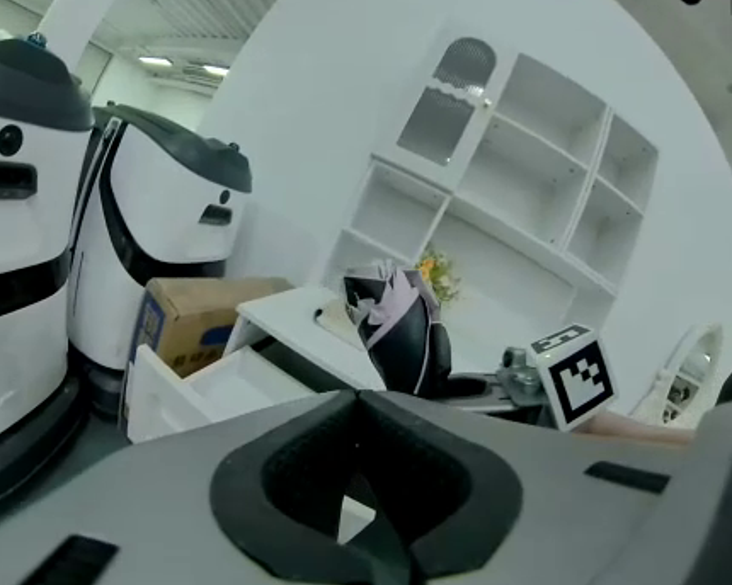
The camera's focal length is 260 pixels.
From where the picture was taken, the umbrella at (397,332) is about 23 centimeters away.
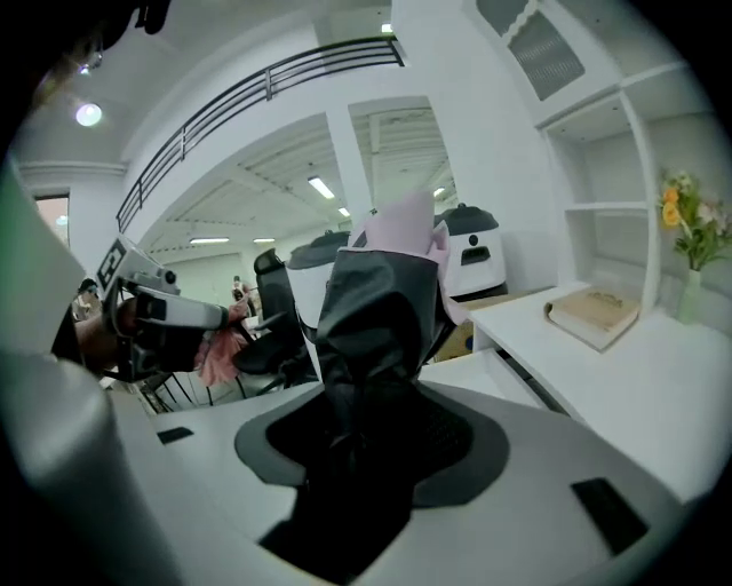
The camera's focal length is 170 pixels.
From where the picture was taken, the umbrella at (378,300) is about 8 centimeters away.
